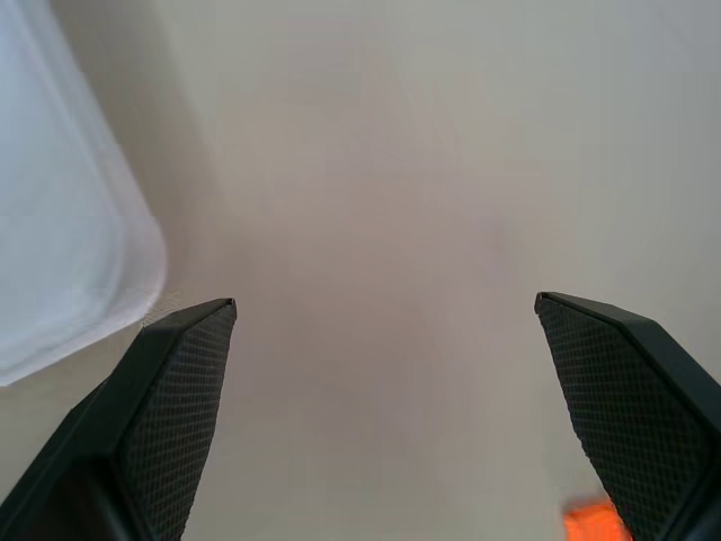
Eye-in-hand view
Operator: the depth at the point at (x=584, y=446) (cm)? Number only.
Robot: 8.3
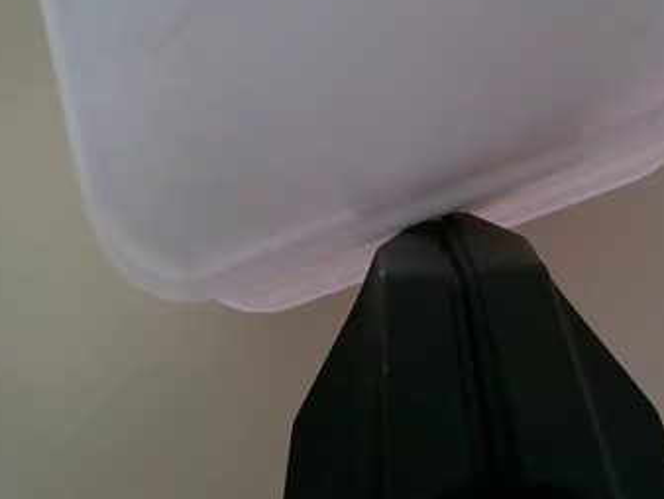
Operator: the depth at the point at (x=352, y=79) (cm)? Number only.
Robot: 8.8
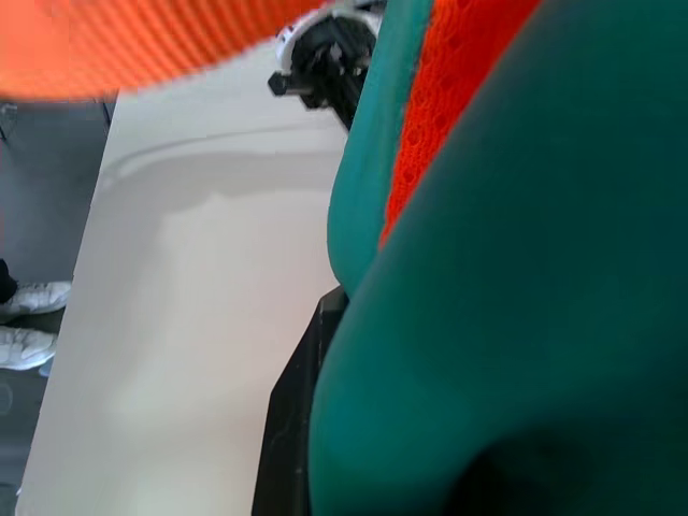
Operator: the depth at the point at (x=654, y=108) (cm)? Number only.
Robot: 4.6
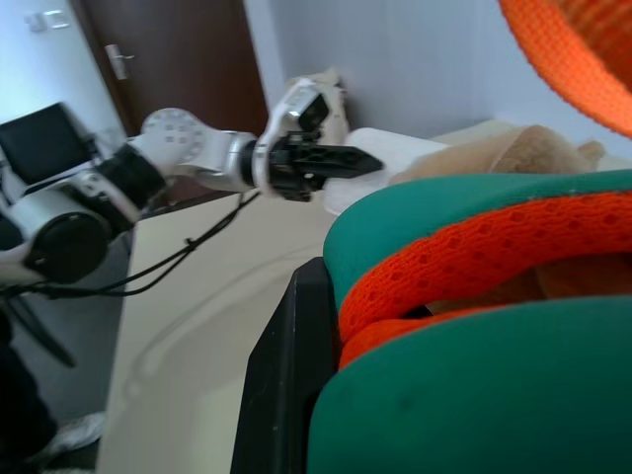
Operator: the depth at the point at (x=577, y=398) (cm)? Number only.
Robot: 4.9
